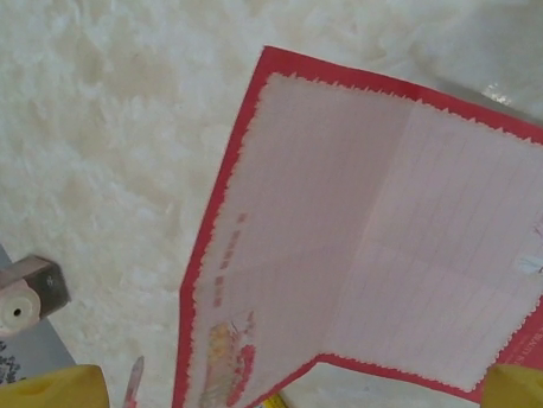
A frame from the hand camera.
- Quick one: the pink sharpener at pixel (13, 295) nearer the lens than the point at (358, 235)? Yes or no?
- no
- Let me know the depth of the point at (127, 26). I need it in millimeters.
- About 346 millimeters from the camera.
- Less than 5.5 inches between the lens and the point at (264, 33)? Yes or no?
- no
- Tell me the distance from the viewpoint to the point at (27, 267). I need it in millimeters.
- About 540 millimeters.
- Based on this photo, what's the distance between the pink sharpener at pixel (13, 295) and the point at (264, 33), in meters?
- About 0.400 meters, straight-line.
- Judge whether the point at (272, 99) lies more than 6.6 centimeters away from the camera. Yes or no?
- yes
